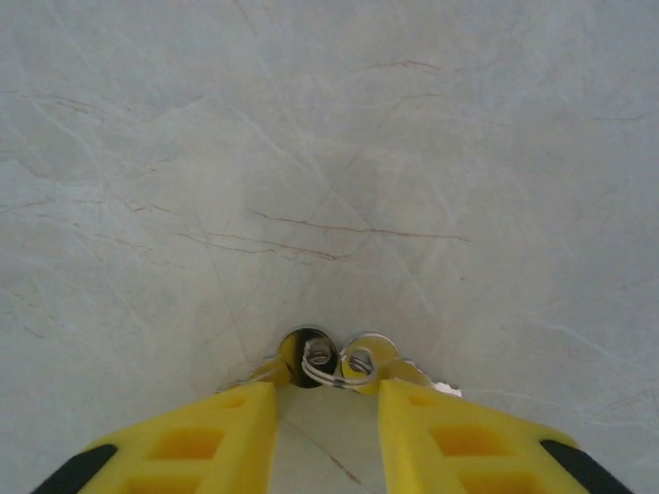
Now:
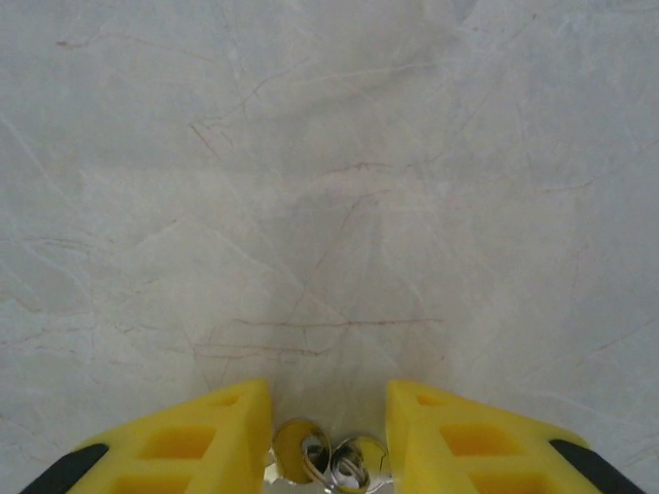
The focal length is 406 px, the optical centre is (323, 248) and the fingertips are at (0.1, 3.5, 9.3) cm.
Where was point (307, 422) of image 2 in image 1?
[317, 327]
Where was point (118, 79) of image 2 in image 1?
out of view
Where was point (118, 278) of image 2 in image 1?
[133, 151]
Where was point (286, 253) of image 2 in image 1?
[317, 148]
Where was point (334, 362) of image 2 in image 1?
[351, 269]
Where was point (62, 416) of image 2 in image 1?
[61, 290]
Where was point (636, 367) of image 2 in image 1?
[651, 312]
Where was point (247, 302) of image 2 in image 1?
[269, 194]
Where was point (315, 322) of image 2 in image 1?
[337, 225]
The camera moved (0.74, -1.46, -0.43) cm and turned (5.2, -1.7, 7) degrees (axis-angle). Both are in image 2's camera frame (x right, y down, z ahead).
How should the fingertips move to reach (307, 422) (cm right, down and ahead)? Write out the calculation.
Same point in image 1: (317, 327)
Lens distortion: small
Corrected for the turn = (317, 327) rotated by (-5.2, 1.7, -7) degrees = (341, 365)
Shift in y = 365 - 422 = -57 px
Pixels from centre = 365 - 248 = 117 px
Depth = (focal length * move down - pixels from centre * move ahead) / shift = (406 * (-1.46) - 117 * (-0.43)) / (-57) = (-592.76 - (-50.31)) / (-57) = -542.45 / (-57) = 9.5 cm
Right of the camera = (x - centre x) * depth / focal length = (307 - 323) * 9.5 / 406 = -0.4 cm
Down from the camera = (y - centre y) * depth / focal length = (422 - 248) * 9.5 / 406 = 4.1 cm
From the fingertips = (right, down, depth) - fingertips = (-0.4, 4.1, 9.5) - (0.1, 3.5, 9.3) = (-0.5, 0.6, 0.2) cm
Between the fingers? yes
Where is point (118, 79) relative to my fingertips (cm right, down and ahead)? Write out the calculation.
Same point in image 1: out of view, so can't triangulate
Depth ~ 9.1 cm
Right of the camera = (x - centre x) * depth / focal length = (118 - 323) * 9.1 / 406 = -4.6 cm
Down from the camera = (y - centre y) * depth / focal length = (79 - 248) * 9.1 / 406 = -3.8 cm
From the fingertips = (right, down, depth) - fingertips = (-4.6, -3.8, 9.1) - (0.1, 3.5, 9.3) = (-4.7, -7.3, -0.2) cm
Between the fingers? no
